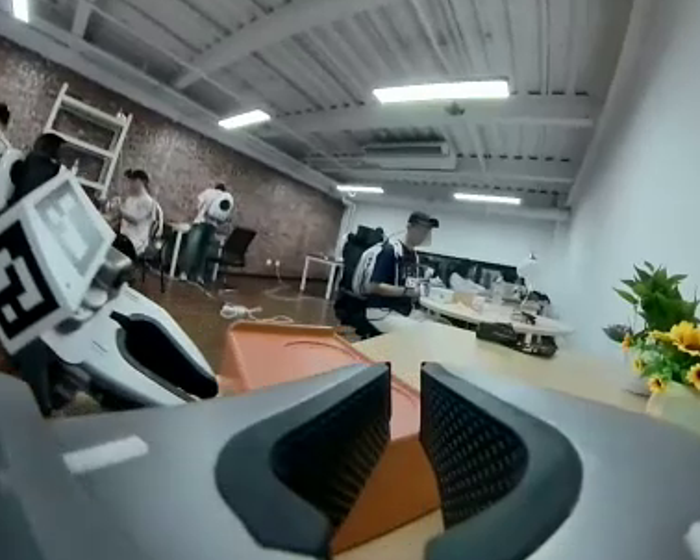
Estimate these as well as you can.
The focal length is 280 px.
- Is the point at [415, 32] nearer the camera than the point at [280, 149], or is it the reverse? Reply in plain English.
- The point at [415, 32] is nearer the lens.
- What's the z-distance of the point at [289, 247] from the camera? Reply in plain English.
- Approximately 6.43 m.
- The point at [204, 164] is how far from the camera? Reply in plain English.
- Depth: 4.65 m.
- Ranking the point at [162, 301] and the point at [608, 251] by distance from the camera, which comes out farther? Reply in plain English.
- The point at [162, 301] is the farther one.
- How far away from the viewer does the point at [606, 286] sit? Reply in plain English.
- That's 1.79 m.
- How far off is the point at [289, 247] from the point at [415, 32]? Reply in plain English.
- The distance is about 5.15 m.
